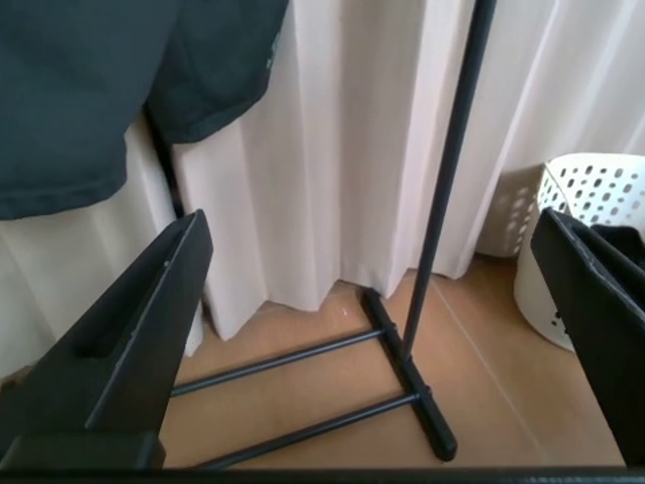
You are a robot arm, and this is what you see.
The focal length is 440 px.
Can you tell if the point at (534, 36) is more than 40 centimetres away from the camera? yes
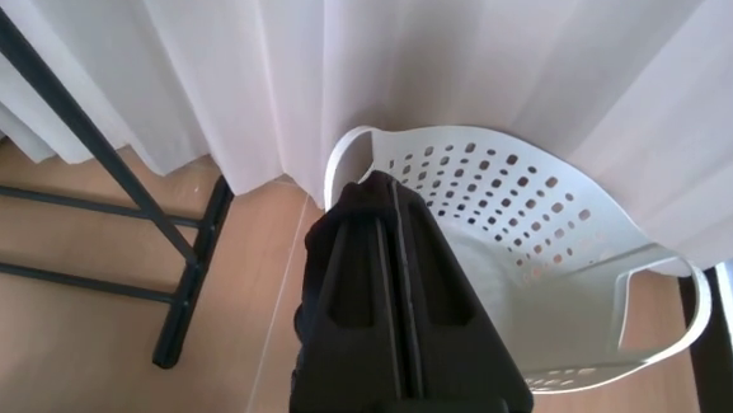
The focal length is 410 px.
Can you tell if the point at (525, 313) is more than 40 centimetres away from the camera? yes
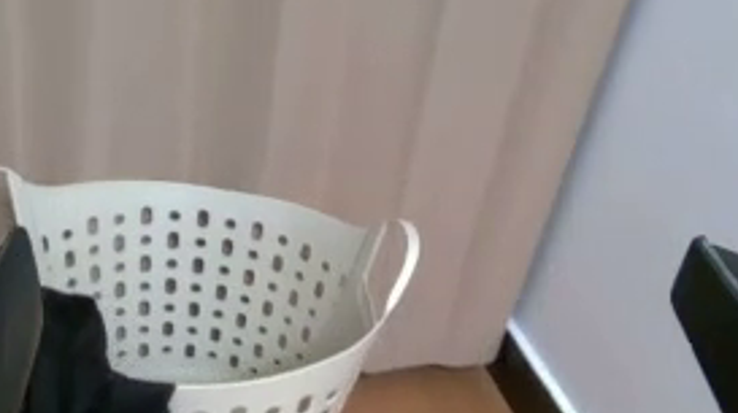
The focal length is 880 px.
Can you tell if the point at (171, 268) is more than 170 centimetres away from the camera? no
